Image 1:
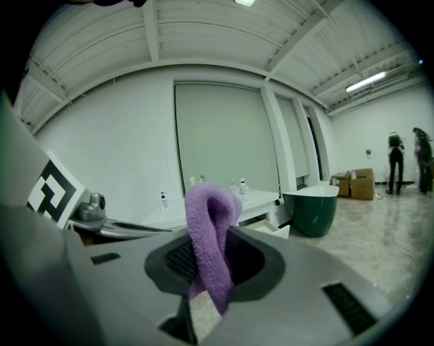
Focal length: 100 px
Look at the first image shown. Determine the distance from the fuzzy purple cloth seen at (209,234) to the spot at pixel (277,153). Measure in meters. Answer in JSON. {"value_m": 1.85}
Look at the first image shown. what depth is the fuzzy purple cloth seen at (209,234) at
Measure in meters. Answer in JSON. {"value_m": 0.08}
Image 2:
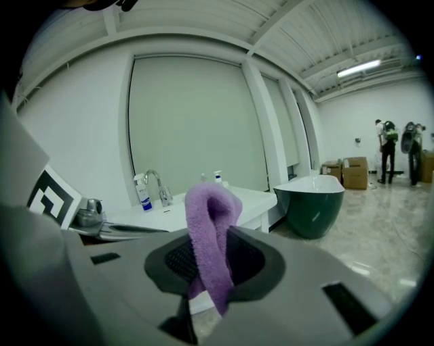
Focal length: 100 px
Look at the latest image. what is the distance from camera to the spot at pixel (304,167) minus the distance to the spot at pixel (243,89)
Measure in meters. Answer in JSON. {"value_m": 0.48}
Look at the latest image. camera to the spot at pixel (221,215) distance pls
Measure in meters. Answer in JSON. {"value_m": 0.09}
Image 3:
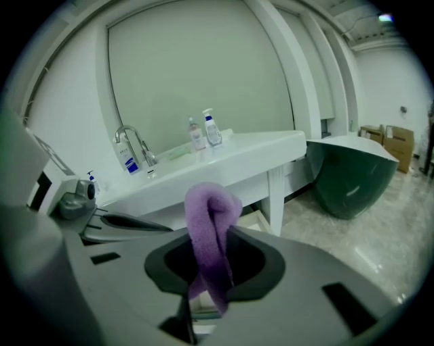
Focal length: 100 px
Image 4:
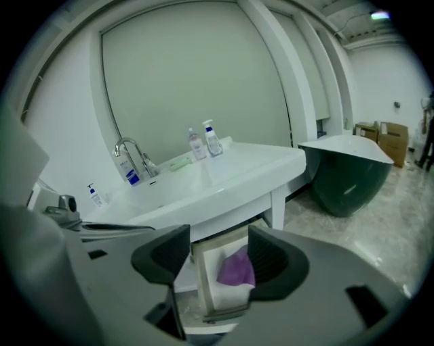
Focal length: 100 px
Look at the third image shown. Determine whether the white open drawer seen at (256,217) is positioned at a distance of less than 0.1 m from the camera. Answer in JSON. {"value": false}
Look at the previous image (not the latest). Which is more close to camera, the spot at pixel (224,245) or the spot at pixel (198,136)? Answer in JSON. {"value": "spot at pixel (224,245)"}
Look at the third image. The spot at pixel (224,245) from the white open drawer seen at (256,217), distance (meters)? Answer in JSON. {"value_m": 0.25}
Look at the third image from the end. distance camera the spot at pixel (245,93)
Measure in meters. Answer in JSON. {"value_m": 1.21}
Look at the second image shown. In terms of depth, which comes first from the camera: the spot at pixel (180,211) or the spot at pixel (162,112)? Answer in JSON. {"value": "spot at pixel (180,211)"}
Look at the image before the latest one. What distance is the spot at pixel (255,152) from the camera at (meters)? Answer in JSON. {"value_m": 0.15}
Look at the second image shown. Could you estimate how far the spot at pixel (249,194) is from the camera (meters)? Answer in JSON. {"value_m": 0.56}
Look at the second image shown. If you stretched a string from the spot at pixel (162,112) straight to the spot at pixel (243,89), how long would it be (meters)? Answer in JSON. {"value_m": 1.13}
